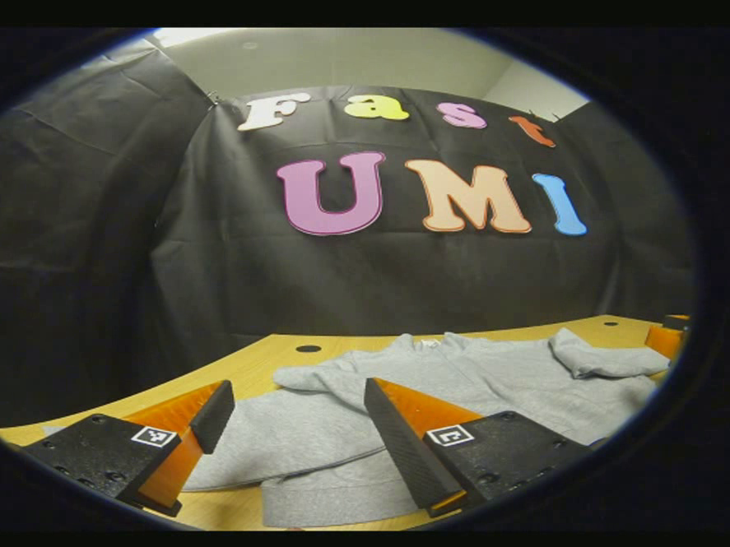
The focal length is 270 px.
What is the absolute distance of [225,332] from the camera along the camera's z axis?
0.714 m

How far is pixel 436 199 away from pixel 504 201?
244 millimetres

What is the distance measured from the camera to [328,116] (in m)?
0.848

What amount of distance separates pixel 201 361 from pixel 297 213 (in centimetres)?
62.5

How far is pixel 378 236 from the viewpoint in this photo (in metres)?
0.800

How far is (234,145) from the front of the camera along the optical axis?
77.9 centimetres

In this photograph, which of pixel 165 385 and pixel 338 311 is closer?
pixel 165 385

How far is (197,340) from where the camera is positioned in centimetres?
67.8

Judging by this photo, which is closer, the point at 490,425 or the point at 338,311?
the point at 490,425

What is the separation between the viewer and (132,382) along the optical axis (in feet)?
1.587

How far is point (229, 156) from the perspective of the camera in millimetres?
771

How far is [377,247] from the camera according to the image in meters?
0.797

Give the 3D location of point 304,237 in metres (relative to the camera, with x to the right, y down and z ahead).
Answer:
(-0.178, -0.126, 0.770)

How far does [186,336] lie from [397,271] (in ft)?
2.326

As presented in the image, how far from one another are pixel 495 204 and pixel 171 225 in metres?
1.069

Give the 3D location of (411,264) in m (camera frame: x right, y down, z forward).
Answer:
(0.143, -0.032, 0.801)

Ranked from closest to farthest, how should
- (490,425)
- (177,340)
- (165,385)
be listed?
(490,425) < (165,385) < (177,340)

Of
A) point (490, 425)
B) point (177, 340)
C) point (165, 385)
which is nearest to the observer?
point (490, 425)

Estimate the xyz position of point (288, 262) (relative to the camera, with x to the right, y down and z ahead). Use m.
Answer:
(-0.225, -0.037, 0.753)

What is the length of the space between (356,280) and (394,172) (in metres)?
0.436

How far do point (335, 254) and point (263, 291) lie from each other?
9.91 inches

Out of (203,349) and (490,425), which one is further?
(203,349)

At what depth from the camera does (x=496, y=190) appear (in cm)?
78.9
